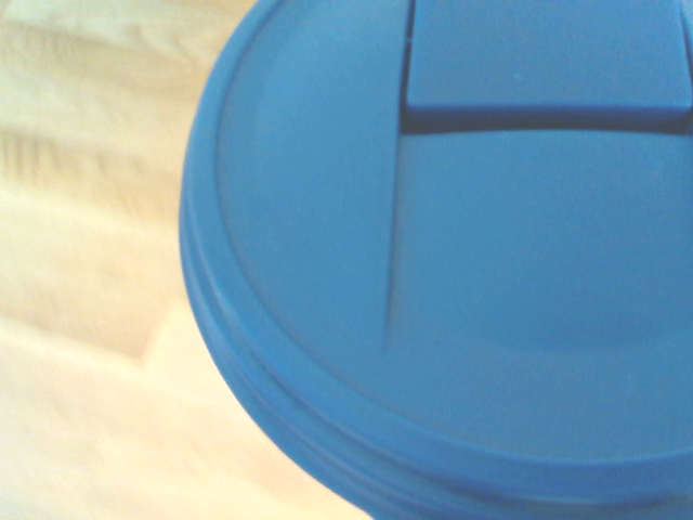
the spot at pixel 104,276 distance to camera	46.5 cm.
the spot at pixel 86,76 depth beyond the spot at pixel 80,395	10.1 cm.
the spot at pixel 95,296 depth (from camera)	45.9 cm.
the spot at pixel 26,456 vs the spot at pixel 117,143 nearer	The spot at pixel 26,456.
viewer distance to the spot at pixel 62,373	43.7 cm.
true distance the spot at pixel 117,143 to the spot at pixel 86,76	7.1 cm.
